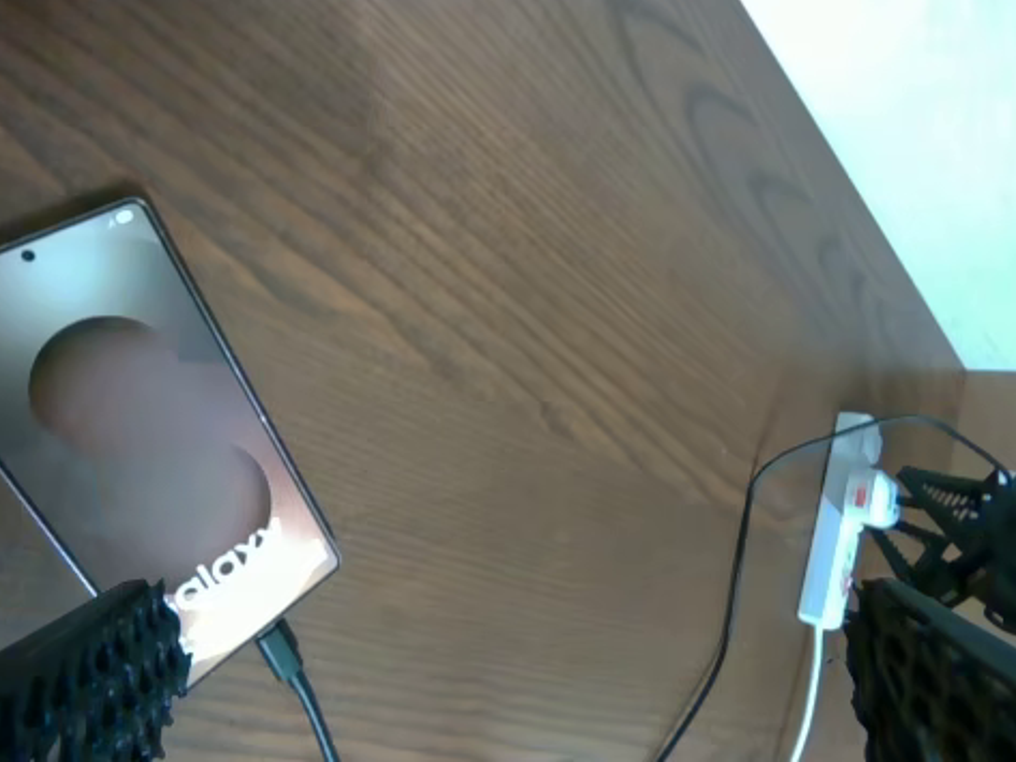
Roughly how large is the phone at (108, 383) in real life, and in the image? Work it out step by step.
Actual size ≈ 15.9 cm
Edges: (5, 247), (282, 613)
Size in the image = √((282 - 5)² + (613 - 247)²) = 459 px
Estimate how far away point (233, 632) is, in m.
0.260
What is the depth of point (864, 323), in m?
0.724
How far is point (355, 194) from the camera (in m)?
0.294
